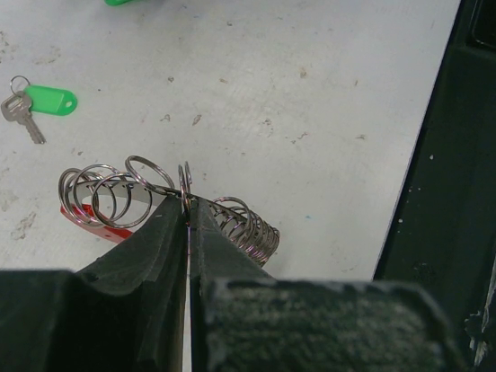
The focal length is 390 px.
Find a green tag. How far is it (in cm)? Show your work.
Pixel: (53, 101)
Endpoints: (31, 97), (76, 105)
Apparent span = √((76 - 31)² + (105 - 97)²) = 46 px
Real span ≈ 3.8 cm
Distance = focal length · real span / apparent span = 390 · 3.8 / 46 = 32.2 cm
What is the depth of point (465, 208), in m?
0.265
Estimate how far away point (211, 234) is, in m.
0.102
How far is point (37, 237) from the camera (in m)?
0.267
